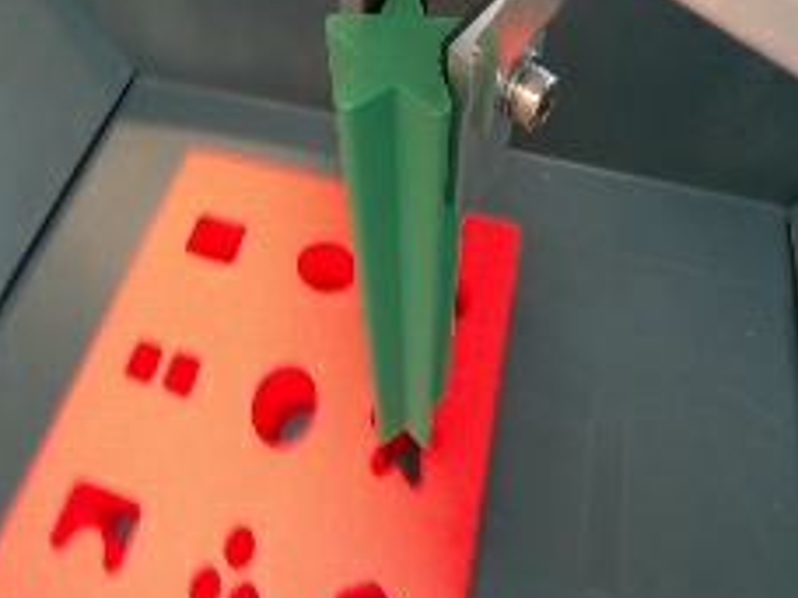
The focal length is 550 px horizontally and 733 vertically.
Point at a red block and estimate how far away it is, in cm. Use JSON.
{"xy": [229, 540], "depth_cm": 26.5}
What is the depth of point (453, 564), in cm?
25.2
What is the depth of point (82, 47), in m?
0.47
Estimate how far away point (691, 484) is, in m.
0.31
